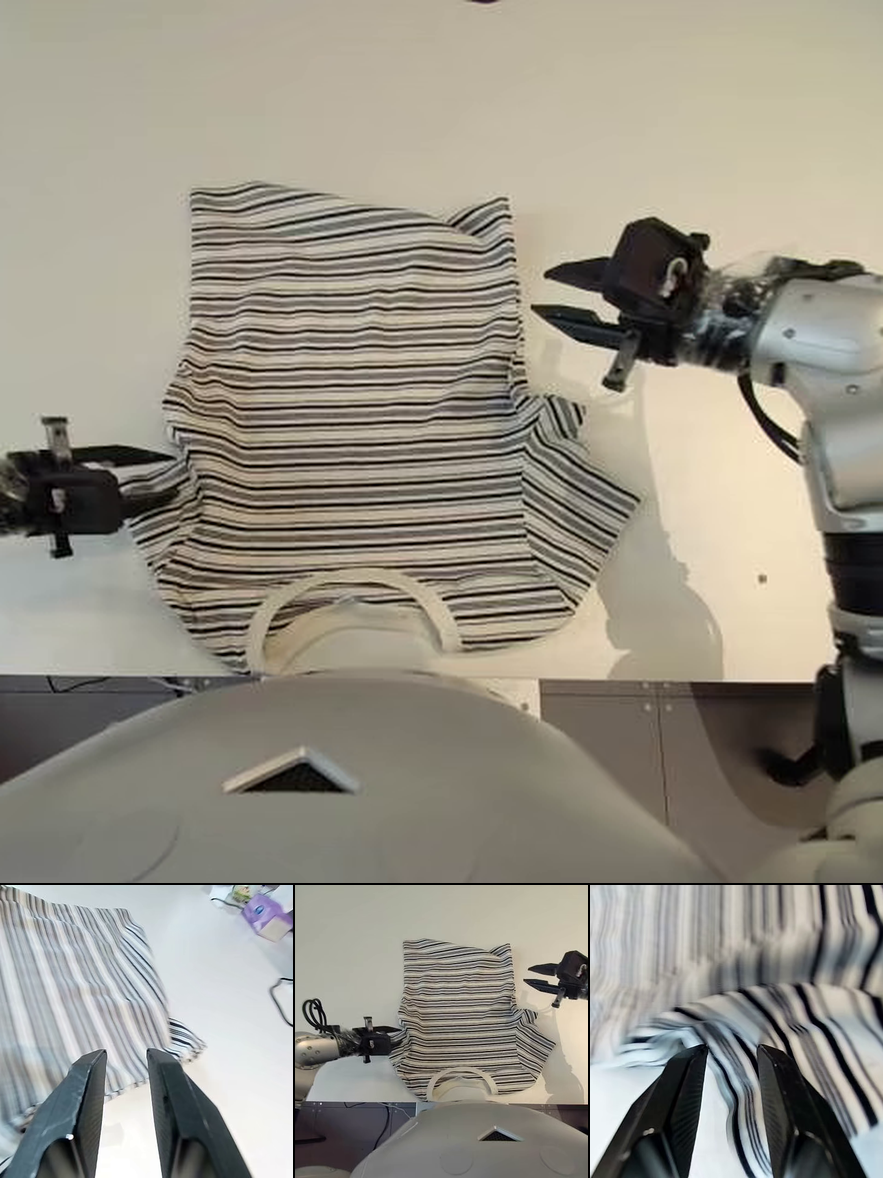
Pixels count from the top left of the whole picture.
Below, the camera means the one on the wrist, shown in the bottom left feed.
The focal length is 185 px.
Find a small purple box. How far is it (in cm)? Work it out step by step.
Position in the image: (267, 912)
Endpoints: (249, 900), (284, 935)
Size in pixels = √((284 − 249)² + (935 − 900)²) = 49 px
Real size ≈ 14.9 cm
Depth = focal length × real size / size in pixels = 185 × 14.9 / 49 = 56.3 cm
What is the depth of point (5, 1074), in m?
0.158
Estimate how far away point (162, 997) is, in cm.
27.5
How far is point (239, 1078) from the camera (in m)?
0.251
